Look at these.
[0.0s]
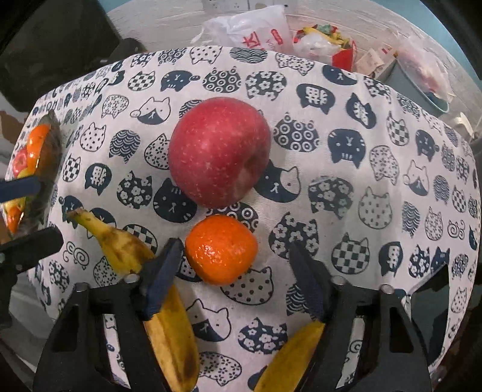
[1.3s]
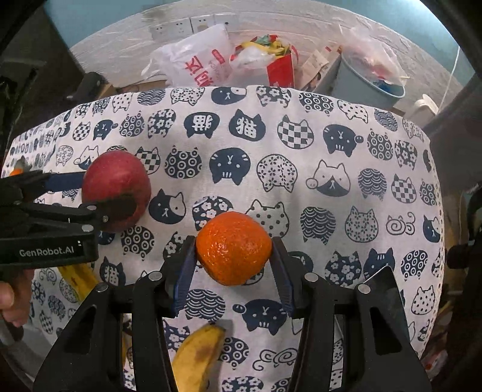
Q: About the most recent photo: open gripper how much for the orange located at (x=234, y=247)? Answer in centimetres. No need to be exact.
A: 4cm
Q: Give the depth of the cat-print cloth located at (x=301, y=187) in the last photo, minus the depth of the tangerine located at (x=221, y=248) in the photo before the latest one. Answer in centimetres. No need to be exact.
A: 6cm
